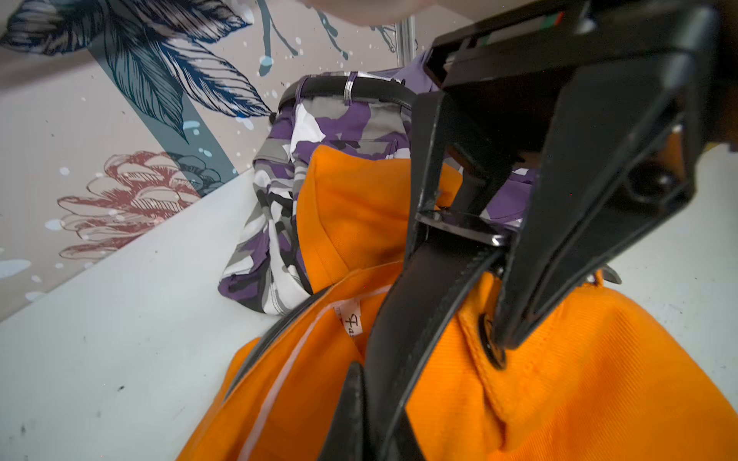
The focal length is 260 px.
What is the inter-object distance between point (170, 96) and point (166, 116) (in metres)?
0.034

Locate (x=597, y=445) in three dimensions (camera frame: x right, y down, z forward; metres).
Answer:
(0.091, 0.082, 0.103)

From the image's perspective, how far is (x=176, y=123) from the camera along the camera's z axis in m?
0.476

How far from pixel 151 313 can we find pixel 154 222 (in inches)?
9.34

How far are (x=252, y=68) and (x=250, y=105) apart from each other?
0.220 ft

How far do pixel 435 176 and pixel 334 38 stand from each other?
658 millimetres

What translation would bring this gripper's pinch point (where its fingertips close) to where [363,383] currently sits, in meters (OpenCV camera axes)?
(-0.001, -0.005, -0.015)

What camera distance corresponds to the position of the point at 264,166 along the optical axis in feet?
1.430

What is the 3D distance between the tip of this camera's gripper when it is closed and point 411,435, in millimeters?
33

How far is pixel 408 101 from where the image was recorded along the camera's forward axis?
0.393m

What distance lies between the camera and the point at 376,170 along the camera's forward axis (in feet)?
1.027

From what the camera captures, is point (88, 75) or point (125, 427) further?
point (88, 75)

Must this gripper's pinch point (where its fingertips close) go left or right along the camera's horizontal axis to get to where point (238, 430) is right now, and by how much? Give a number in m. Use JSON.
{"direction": "left", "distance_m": 0.081}

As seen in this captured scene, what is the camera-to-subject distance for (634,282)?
0.854ft

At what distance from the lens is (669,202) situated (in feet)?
0.264

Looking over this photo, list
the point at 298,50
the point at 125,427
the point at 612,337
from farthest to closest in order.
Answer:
the point at 298,50 > the point at 125,427 > the point at 612,337

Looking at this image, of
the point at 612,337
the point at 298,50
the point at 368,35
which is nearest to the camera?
the point at 612,337

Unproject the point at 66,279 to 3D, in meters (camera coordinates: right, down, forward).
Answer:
(-0.516, 0.087, 0.444)

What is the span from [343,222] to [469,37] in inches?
7.68

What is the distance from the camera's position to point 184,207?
0.531 m

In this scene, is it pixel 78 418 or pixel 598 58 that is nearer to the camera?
pixel 598 58

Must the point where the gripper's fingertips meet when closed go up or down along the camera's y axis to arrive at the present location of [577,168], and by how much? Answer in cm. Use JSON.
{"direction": "up", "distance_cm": 6.4}

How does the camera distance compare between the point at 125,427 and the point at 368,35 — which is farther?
the point at 368,35

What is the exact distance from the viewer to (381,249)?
26.9cm

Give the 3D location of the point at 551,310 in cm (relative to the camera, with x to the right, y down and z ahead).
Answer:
(6.2, 2.7, 8.8)

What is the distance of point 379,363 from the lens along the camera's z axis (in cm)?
7.3

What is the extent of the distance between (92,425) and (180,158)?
0.400 meters
